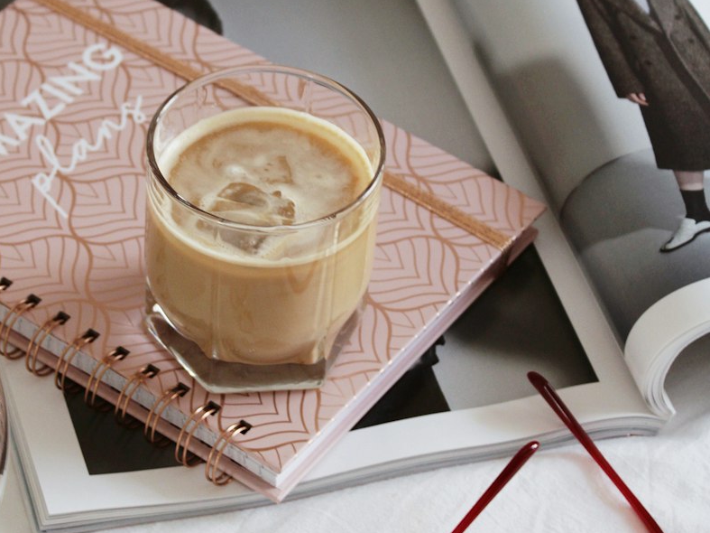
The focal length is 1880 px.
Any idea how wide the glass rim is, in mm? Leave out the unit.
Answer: 73
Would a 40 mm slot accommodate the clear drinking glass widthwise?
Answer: No.
